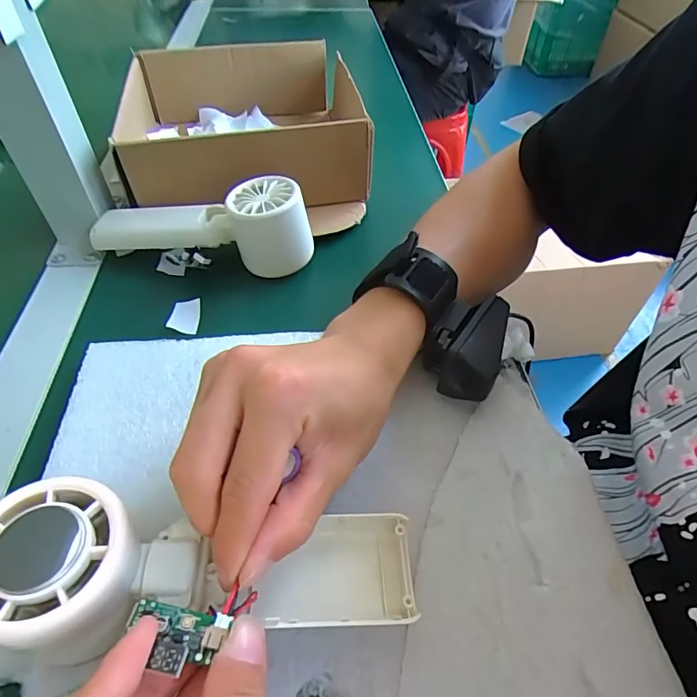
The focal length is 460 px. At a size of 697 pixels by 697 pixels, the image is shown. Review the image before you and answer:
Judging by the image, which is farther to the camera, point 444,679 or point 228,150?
point 228,150

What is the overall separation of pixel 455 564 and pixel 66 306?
311 mm

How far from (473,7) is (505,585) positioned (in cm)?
123.3

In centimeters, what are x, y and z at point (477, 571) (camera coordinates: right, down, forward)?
(5.9, 10.1, 20.8)

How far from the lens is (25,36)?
0.279 m

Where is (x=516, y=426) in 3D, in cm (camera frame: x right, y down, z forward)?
(9.4, 4.4, 25.6)

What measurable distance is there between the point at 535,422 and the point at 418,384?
2.71 inches

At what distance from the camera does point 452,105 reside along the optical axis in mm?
1214

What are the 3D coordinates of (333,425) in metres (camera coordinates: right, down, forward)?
(-0.006, 0.031, 0.183)

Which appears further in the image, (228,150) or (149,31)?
(149,31)

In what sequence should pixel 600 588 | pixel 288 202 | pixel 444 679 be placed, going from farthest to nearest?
pixel 288 202 → pixel 600 588 → pixel 444 679

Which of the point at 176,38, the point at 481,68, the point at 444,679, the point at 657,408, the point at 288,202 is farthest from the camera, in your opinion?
the point at 481,68

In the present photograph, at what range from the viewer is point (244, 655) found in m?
0.149

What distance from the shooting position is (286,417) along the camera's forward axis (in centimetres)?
16.5

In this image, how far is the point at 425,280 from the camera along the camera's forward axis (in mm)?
252

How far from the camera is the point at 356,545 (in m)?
0.201

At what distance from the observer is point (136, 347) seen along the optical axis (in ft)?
0.944

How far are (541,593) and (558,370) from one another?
1.162m

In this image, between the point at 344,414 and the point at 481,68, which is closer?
the point at 344,414

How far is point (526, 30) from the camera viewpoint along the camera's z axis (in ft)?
5.175

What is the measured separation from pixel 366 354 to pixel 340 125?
8.78 inches

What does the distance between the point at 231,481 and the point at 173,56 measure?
47.9 centimetres

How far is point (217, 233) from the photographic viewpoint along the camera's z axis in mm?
338
